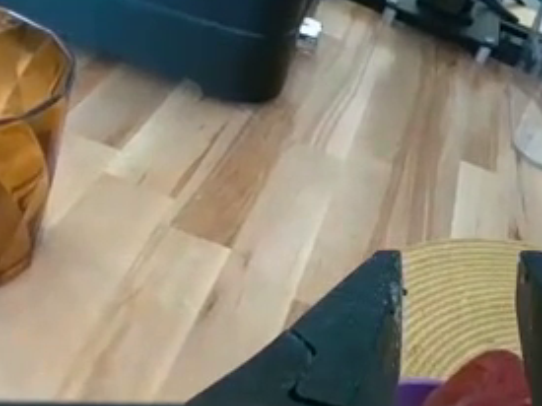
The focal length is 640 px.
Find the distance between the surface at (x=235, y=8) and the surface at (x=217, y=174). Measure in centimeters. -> 11.3 centimeters
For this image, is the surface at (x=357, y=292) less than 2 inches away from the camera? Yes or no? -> no
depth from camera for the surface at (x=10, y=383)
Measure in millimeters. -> 321 millimeters
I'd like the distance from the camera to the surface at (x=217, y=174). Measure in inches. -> 17.6 inches
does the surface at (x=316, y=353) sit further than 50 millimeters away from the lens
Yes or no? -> yes
